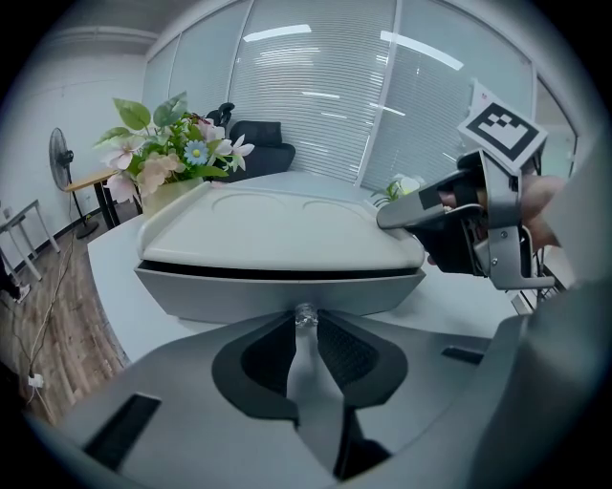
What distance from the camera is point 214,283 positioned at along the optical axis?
91 mm

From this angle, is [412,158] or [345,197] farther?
[412,158]

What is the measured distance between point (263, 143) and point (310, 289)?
986 millimetres

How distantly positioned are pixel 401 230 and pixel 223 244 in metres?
0.176

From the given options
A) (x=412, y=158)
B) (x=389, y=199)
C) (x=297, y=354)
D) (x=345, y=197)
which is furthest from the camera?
(x=412, y=158)

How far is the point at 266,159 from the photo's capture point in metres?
0.801

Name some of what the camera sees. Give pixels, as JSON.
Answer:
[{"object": "small clear knob", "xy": [304, 315]}]

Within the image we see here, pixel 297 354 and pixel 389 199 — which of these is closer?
pixel 297 354

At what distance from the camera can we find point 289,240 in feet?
0.357

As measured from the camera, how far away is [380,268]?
11.8cm

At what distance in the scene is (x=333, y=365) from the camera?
7.8 cm

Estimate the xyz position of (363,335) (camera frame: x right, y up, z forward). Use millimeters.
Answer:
(29, -47, 61)

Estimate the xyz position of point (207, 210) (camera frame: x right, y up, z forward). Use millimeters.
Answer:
(-99, 32, 127)

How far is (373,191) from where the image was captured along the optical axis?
0.805 m

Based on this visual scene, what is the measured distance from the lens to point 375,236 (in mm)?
142

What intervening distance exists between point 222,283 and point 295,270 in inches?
2.07

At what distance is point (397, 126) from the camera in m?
0.605

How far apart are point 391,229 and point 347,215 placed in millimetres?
56
